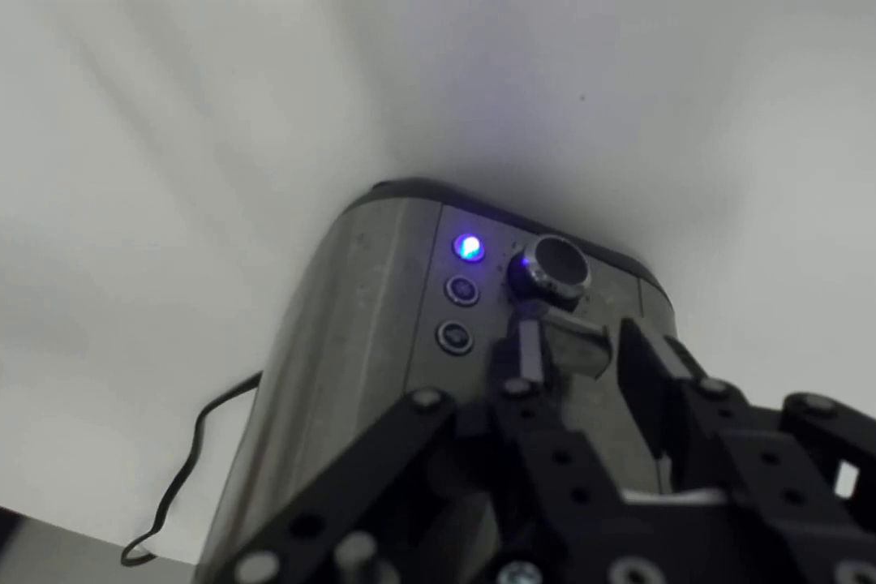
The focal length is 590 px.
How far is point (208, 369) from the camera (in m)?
0.342
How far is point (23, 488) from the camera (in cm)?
46.7
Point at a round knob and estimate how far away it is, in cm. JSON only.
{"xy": [549, 272], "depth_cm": 19.3}
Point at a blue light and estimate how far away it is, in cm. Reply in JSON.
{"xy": [466, 244], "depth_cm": 20.4}
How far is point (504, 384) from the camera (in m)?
0.130
